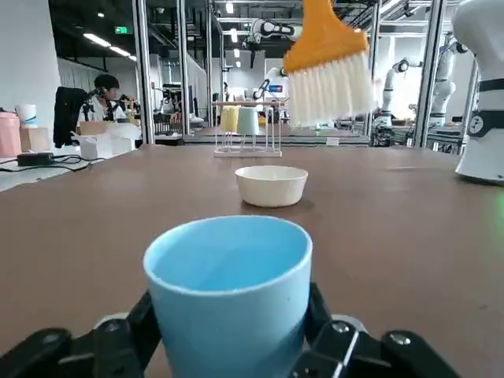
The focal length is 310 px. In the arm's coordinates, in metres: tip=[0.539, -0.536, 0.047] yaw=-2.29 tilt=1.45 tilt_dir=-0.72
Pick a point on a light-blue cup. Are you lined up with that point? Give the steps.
Light-blue cup: at (228, 277)
Where the gripper would land, going straight down: (239, 375)
Error right in the image ≈ -0.005 m
Error up in the image ≈ 0.007 m
Image right, in the arm's axes = (cos(yaw), sin(yaw)) = (cos(-2.29), sin(-2.29)) = (-0.659, -0.752)
Image up, in the arm's axes = (-sin(yaw), cos(yaw)) = (0.752, -0.659)
Move = error right × image right + error up × image up = -0.005 × (-0.659, -0.752) + 0.007 × (0.752, -0.659) = (0.009, -0.001) m
Goal = tip + move = (0.539, -0.536) + (0.009, -0.001) = (0.548, -0.537) m
Distance to move = √(0.009² + (-0.001)²) = 0.009 m
Lined up (within 0.02 m)? 0.009 < 0.02, so yes
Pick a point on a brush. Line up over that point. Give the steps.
Brush: at (326, 64)
Where the gripper would land, going straight down: (239, 375)
Error right in the image ≈ 0.085 m
Error up in the image ≈ 0.214 m
Image right, in the arm's axes = (cos(yaw), sin(yaw)) = (cos(-2.29), sin(-2.29)) = (-0.659, -0.752)
Image up, in the arm's axes = (-sin(yaw), cos(yaw)) = (0.752, -0.659)
Move = error right × image right + error up × image up = 0.085 × (-0.659, -0.752) + 0.214 × (0.752, -0.659) = (0.105, -0.205) m
Goal = tip + move = (0.539, -0.536) + (0.105, -0.205) = (0.644, -0.741) m
Distance to move = √(0.105² + (-0.205)²) = 0.230 m
Lined up to begin with (within 0.02 m)? 0.230 ≥ 0.02, so no
